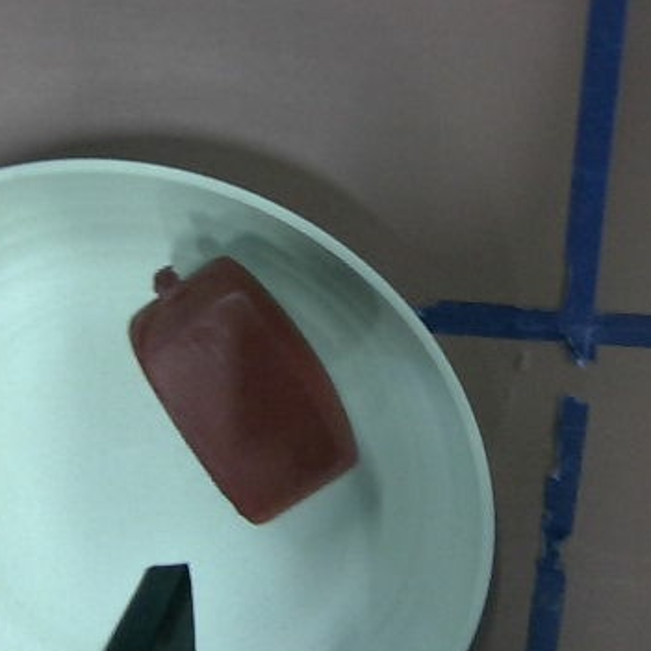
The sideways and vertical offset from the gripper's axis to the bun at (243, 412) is 4.3 centimetres to the left and 2.1 centimetres up.
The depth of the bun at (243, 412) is 20.5 centimetres.
